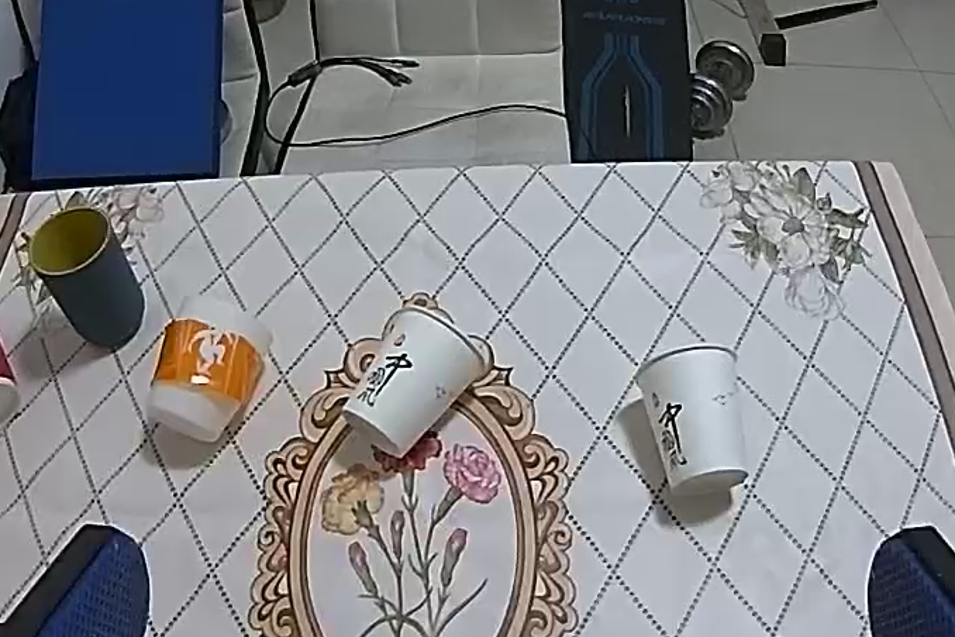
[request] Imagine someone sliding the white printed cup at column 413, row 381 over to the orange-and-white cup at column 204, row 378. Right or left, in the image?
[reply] left
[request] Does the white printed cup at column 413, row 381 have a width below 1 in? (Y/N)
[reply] N
